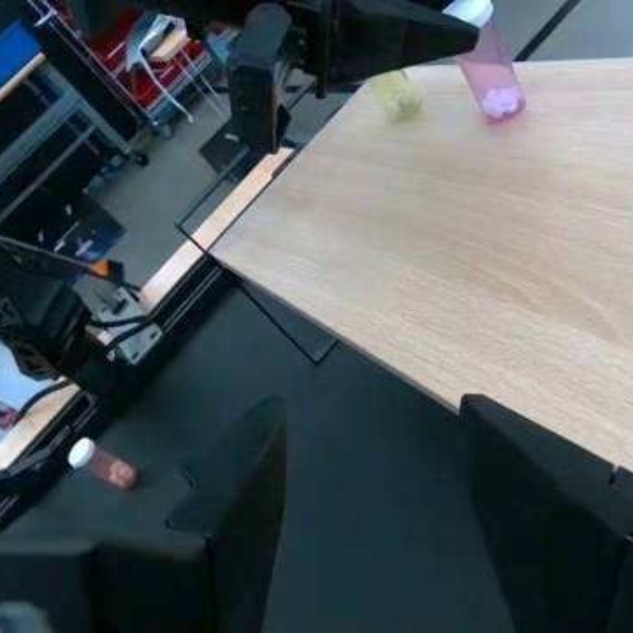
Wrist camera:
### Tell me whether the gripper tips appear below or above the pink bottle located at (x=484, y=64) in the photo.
Below

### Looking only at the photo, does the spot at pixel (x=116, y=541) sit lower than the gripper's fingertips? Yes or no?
Yes

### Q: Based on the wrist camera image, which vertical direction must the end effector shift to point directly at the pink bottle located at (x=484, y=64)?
Up

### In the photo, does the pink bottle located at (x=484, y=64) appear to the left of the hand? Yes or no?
No

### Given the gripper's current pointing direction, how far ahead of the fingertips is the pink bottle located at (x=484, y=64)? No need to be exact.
~21 centimeters

